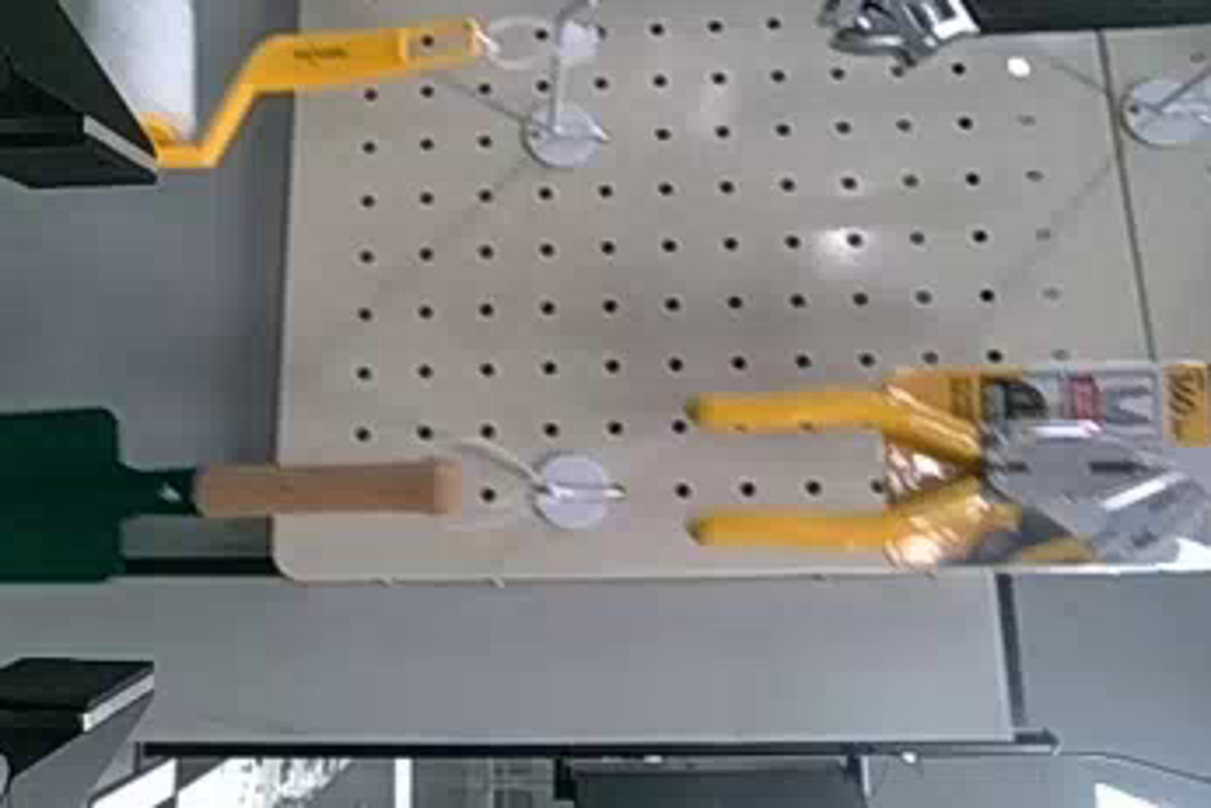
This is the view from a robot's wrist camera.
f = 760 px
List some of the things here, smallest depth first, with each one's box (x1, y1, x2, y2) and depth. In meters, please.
yellow handled pliers: [690, 388, 1022, 563]; 0.257 m
yellow handled pliers: [140, 17, 486, 171]; 0.301 m
white pegboard hook: [448, 437, 626, 532]; 0.339 m
beige pegboard: [276, 0, 1144, 581]; 0.360 m
white pegboard hook: [522, 0, 609, 168]; 0.369 m

